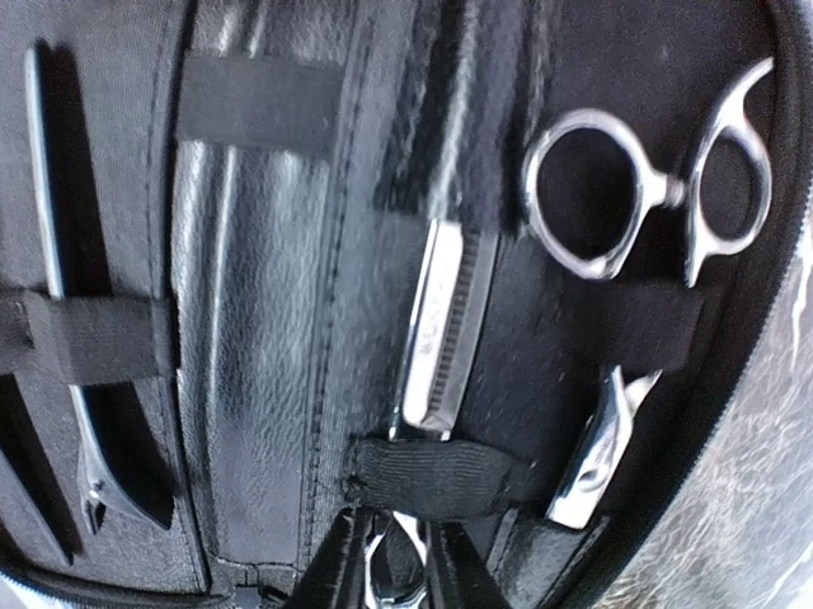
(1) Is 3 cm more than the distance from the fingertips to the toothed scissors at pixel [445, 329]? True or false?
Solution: False.
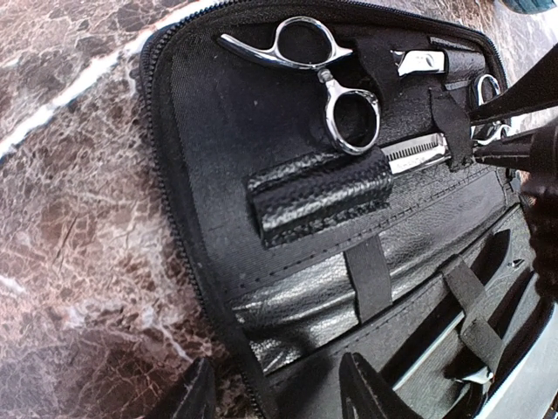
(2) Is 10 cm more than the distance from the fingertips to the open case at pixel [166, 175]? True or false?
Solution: True.
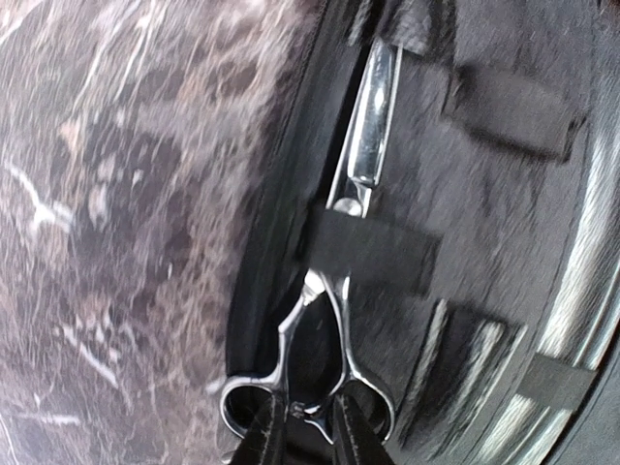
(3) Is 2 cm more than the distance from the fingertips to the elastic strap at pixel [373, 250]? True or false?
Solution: False.
